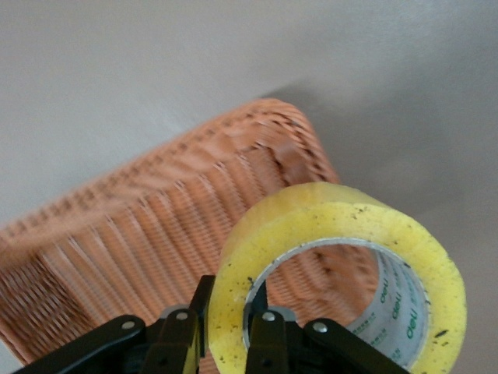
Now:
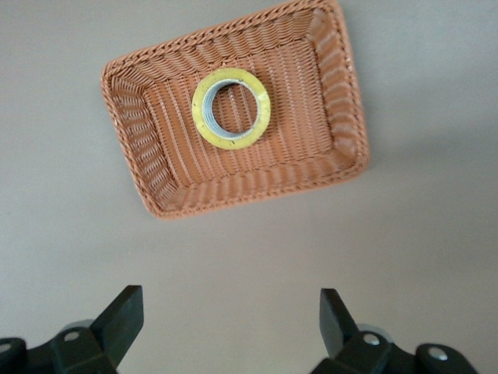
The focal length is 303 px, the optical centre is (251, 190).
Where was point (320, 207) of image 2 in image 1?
hidden
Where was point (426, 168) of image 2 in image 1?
[478, 282]
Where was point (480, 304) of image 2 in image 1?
out of view
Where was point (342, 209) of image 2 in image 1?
hidden
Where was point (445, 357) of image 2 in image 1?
on the gripper
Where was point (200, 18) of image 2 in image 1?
[96, 144]
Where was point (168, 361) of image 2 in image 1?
out of view
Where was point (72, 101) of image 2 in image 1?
out of view
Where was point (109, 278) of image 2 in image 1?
out of view
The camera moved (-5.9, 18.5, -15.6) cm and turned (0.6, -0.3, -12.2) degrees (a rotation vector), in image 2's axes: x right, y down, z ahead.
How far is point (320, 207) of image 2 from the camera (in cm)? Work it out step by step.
Match in image 1: hidden, so can't triangulate
Depth ≈ 50.8 cm
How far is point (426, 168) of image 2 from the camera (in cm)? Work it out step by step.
Match in image 1: (478, 282)
Lens distortion: small
Without the rotation = (478, 282) rotated by (-0.6, 0.3, 12.2) degrees = (456, 332)
Shift in y = 332 − 168 = 164 px
Pixels from centre = 332 − 190 = 142 px
Depth = (focal length × move down − pixels from centre × move ahead) / shift = (303 × 18.5 − 142 × (-15.6)) / 164 = (5605.5 − (-2215.2)) / 164 = 7820.7 / 164 = 47.7 cm
